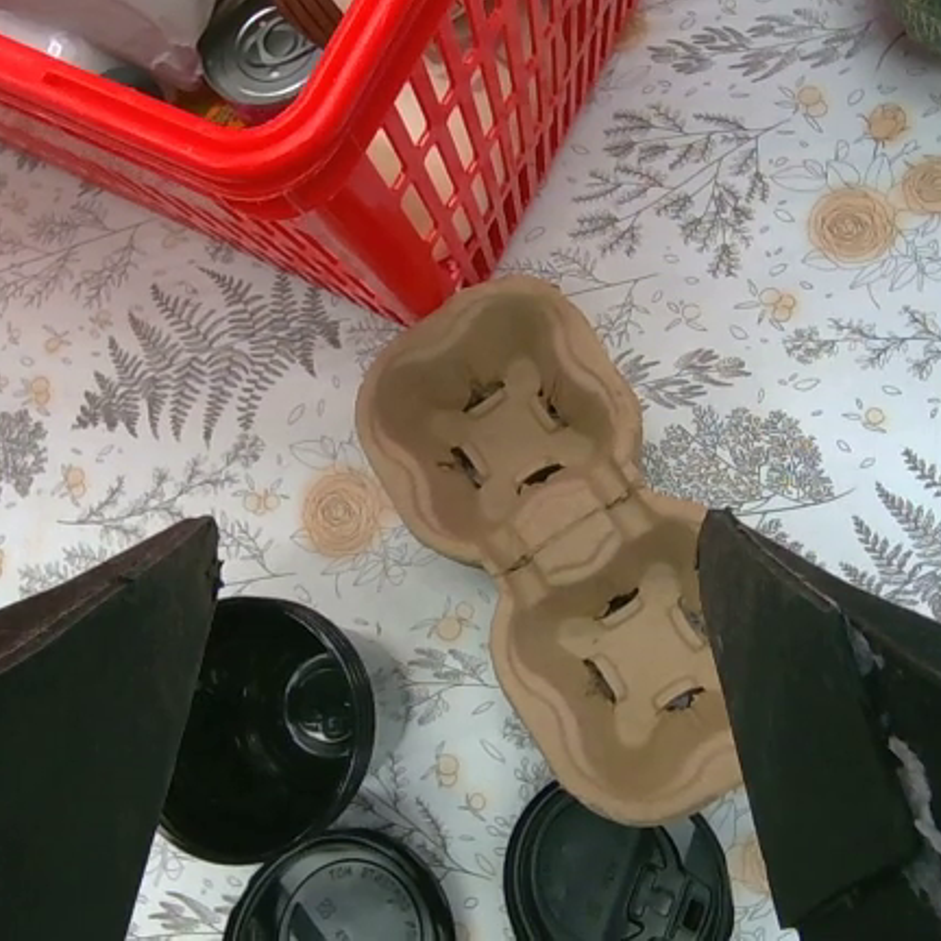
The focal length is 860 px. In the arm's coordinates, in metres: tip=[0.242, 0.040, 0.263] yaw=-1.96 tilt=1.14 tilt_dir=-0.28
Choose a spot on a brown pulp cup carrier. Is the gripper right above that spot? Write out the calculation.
Brown pulp cup carrier: at (499, 419)
Where the gripper would land: (571, 600)
Error right in the picture: about -0.032 m
Error up in the picture: about 0.082 m
Picture right, in the arm's axes = (cos(yaw), sin(yaw)) = (cos(-1.96), sin(-1.96)) = (-0.379, -0.925)
Picture up, in the arm's axes = (-sin(yaw), cos(yaw)) = (0.925, -0.379)
Move = error right * picture right + error up * picture up = -0.032 * (-0.379, -0.925) + 0.082 * (0.925, -0.379) = (0.088, -0.001) m
Goal = tip + move = (0.242, 0.040) + (0.088, -0.001) = (0.330, 0.039) m
Distance to move = sqrt(0.088^2 + (-0.001)^2) = 0.088 m
Lined up (within 0.02 m)? 0.088 >= 0.02, so no
